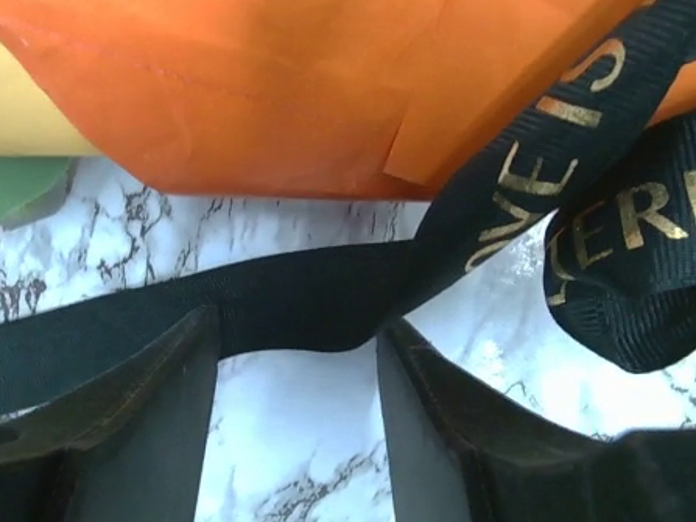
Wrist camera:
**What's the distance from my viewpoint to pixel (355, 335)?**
6.1 inches

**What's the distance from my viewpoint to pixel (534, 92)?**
3.5 inches

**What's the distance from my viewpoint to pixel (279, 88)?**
3.6 inches

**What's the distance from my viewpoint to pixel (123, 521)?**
3.1 inches

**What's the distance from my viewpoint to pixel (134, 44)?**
3.4 inches

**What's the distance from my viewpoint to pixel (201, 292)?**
6.0 inches

